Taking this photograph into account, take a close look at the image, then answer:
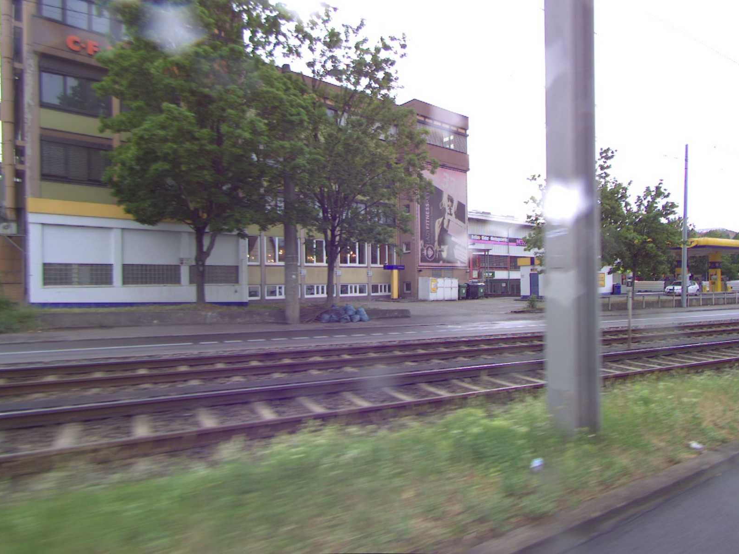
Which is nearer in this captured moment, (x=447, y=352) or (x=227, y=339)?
(x=447, y=352)

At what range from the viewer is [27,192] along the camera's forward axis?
20119 millimetres

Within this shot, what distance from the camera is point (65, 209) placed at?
68.4 feet

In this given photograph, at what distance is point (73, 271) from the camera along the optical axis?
69.7 ft

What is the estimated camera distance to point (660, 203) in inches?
1220

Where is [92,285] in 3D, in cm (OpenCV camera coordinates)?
(-1295, 40, 2154)

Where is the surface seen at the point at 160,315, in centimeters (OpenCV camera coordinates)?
(-811, 143, 1788)

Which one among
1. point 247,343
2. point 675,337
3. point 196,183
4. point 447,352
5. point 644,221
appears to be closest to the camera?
point 447,352

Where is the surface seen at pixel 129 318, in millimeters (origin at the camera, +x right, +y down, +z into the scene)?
(-9076, 1501, 17364)

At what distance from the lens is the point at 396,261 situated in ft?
126

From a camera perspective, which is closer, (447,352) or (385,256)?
(447,352)

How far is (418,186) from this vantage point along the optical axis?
67.8ft

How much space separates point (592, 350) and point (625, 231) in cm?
2986

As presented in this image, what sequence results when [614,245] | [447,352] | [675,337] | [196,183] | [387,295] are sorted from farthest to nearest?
[387,295] > [614,245] > [196,183] > [675,337] > [447,352]

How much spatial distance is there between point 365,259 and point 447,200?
31.2 ft

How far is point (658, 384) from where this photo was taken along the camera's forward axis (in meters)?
5.36

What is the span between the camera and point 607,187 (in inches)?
1075

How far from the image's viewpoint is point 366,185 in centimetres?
1883

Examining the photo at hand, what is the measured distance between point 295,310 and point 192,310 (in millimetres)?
4118

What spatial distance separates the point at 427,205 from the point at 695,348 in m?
29.2

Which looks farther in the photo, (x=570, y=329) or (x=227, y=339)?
(x=227, y=339)

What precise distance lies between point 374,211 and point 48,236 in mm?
14616

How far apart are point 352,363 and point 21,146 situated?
23.1 metres
